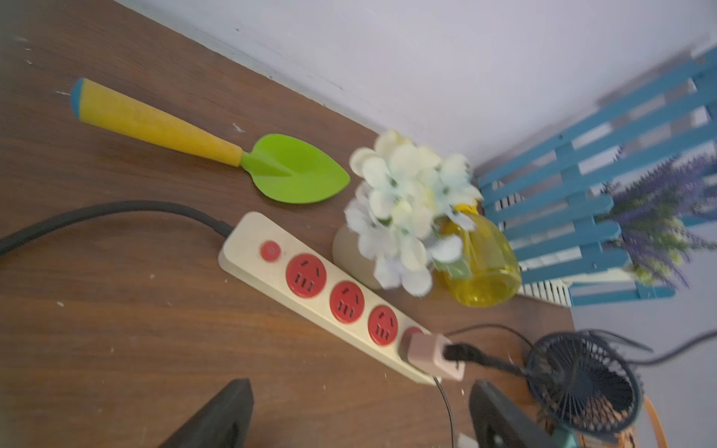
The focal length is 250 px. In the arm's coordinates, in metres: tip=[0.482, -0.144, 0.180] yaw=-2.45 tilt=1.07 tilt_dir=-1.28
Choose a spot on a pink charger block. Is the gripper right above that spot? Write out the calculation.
Pink charger block: pixel (430, 355)
Where the gripper would land: (252, 378)
Offset right in the image: about 0.141 m
Offset up in the image: about 0.017 m
Image right, in the arm's axes = (cos(yaw), sin(yaw)) = (cos(-2.45), sin(-2.45)) = (-0.770, -0.638)
Image up, in the arm's axes = (-sin(yaw), cos(yaw)) = (0.638, -0.770)
Move = offset right * image right + offset up * image up = 0.141 * (-0.770, -0.638) + 0.017 * (0.638, -0.770) = (-0.098, -0.103) m
Goal = tip + move = (0.482, -0.144) + (-0.098, -0.103) = (0.384, -0.247) m
Distance to move = sqrt((-0.098)^2 + (-0.103)^2) = 0.142 m
Lined up (within 0.02 m)? 0.142 >= 0.02, so no
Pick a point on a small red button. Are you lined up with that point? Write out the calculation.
Small red button: pixel (271, 251)
Where the gripper would land: (252, 378)
Offset right in the image: about -0.010 m, ignoring height (the point only appears right of the landing spot because of the viewpoint)
Offset up in the image: about 0.091 m
Image right, in the arm's axes = (cos(yaw), sin(yaw)) = (cos(-2.45), sin(-2.45)) = (-0.770, -0.638)
Image up, in the arm's axes = (-sin(yaw), cos(yaw)) = (0.638, -0.770)
Move = offset right * image right + offset up * image up = -0.010 * (-0.770, -0.638) + 0.091 * (0.638, -0.770) = (0.066, -0.064) m
Goal = tip + move = (0.482, -0.144) + (0.066, -0.064) = (0.548, -0.208) m
Distance to move = sqrt(0.066^2 + (-0.064)^2) = 0.092 m
Lined up (within 0.02 m)? 0.092 >= 0.02, so no
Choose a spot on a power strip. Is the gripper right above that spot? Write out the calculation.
Power strip: pixel (325, 295)
Where the gripper would land: (252, 378)
Offset right in the image: about 0.046 m
Offset up in the image: about 0.065 m
Image right, in the arm's axes = (cos(yaw), sin(yaw)) = (cos(-2.45), sin(-2.45)) = (-0.770, -0.638)
Image up, in the arm's axes = (-sin(yaw), cos(yaw)) = (0.638, -0.770)
Move = offset right * image right + offset up * image up = 0.046 * (-0.770, -0.638) + 0.065 * (0.638, -0.770) = (0.006, -0.079) m
Goal = tip + move = (0.482, -0.144) + (0.006, -0.079) = (0.488, -0.223) m
Distance to move = sqrt(0.006^2 + (-0.079)^2) = 0.079 m
Lined up (within 0.02 m)? 0.079 >= 0.02, so no
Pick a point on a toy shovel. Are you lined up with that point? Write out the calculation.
Toy shovel: pixel (217, 154)
Where the gripper would land: (252, 378)
Offset right in the image: about -0.068 m
Offset up in the image: about 0.168 m
Image right, in the arm's axes = (cos(yaw), sin(yaw)) = (cos(-2.45), sin(-2.45)) = (-0.770, -0.638)
Image up, in the arm's axes = (-sin(yaw), cos(yaw)) = (0.638, -0.770)
Move = offset right * image right + offset up * image up = -0.068 * (-0.770, -0.638) + 0.168 * (0.638, -0.770) = (0.160, -0.086) m
Goal = tip + move = (0.482, -0.144) + (0.160, -0.086) = (0.642, -0.230) m
Distance to move = sqrt(0.160^2 + (-0.086)^2) = 0.182 m
Lined up (within 0.02 m)? 0.182 >= 0.02, so no
